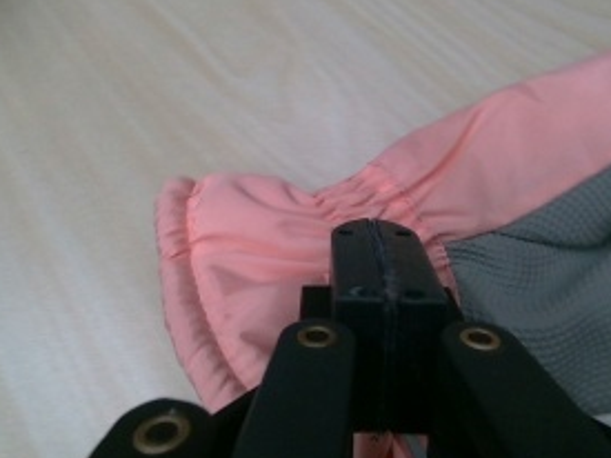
| the spot at (83,78) or the gathered pink cuff at pixel (229,232) in front | The gathered pink cuff at pixel (229,232). |
| camera-to-spot at (558,118) distance | 157 mm. |
| range the gathered pink cuff at pixel (229,232) to the spot at (187,359) | 43 mm. |
| the spot at (187,359) compared to the spot at (245,112), nearer | The spot at (187,359). |
